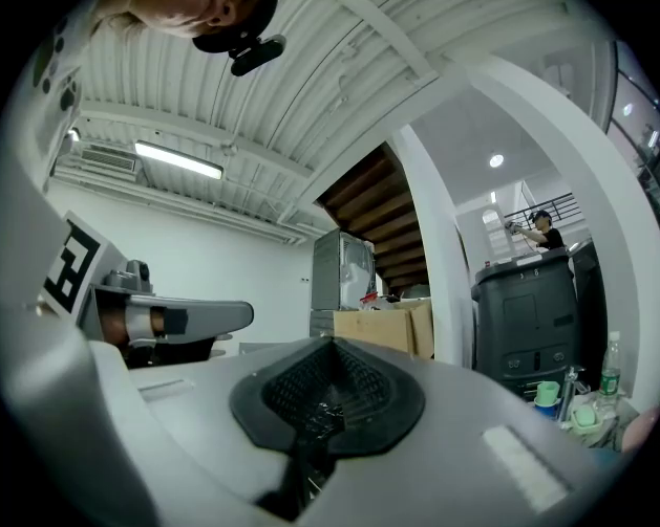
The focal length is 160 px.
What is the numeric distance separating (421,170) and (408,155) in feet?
0.496

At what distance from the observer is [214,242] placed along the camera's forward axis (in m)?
2.384

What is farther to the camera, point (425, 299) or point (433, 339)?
point (425, 299)

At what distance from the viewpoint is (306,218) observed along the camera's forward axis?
281.0cm

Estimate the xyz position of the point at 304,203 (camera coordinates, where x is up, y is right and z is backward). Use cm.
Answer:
(86.2, -36.5, -218.6)

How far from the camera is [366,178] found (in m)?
1.735

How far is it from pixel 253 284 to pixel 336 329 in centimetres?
219.9

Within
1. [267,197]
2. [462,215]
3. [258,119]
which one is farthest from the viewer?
[267,197]

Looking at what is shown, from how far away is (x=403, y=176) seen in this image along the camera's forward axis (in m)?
1.510

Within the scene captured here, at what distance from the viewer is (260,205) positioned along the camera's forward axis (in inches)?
102.47

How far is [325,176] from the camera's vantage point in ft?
5.571

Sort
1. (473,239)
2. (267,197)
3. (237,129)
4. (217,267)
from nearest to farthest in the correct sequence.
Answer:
(237,129) → (473,239) → (267,197) → (217,267)

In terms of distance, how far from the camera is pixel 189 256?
2087mm

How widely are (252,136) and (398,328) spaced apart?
2176 mm

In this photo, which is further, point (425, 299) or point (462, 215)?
point (462, 215)

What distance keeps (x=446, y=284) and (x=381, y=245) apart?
5.899 ft

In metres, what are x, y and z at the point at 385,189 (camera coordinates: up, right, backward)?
(0.878, 0.653, -1.702)

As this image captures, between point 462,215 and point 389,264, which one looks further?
point 389,264

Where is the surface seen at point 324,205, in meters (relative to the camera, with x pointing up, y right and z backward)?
(0.859, -0.080, -2.273)

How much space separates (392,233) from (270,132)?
198.5 cm

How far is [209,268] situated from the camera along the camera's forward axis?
7.369 ft

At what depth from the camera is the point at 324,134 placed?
1.397 m

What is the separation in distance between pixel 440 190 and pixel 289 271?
2866mm
